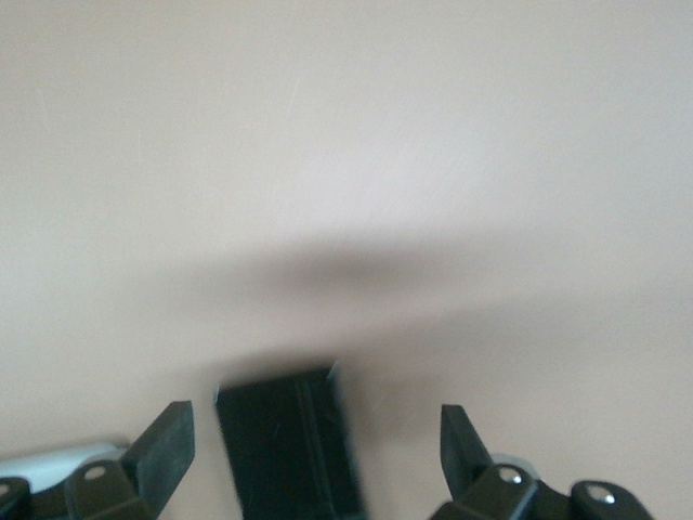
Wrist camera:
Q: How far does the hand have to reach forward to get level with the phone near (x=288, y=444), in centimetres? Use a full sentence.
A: The axial distance from the jaws to the phone near (x=288, y=444) is 6.4 centimetres.
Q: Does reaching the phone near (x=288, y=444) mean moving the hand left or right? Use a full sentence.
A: From the hand's current position, the phone near (x=288, y=444) is to the left.
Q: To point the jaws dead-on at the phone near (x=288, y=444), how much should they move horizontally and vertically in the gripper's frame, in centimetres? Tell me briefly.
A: The gripper should go 2.3 centimetres left and 5.0 centimetres down.
